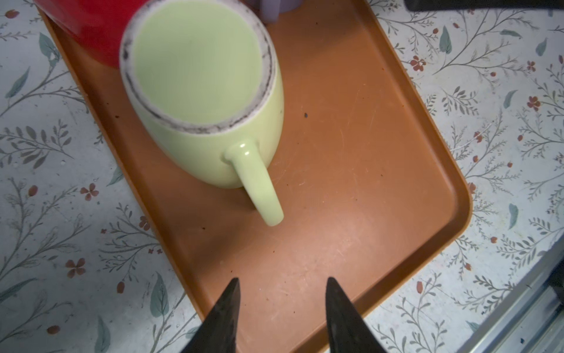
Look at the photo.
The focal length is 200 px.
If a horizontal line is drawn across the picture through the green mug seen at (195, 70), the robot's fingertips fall below it.
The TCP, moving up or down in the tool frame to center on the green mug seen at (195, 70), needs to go 8.8 cm up.
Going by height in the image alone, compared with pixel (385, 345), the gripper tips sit higher.
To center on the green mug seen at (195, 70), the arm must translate left.
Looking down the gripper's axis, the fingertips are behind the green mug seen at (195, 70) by 2.6 cm.
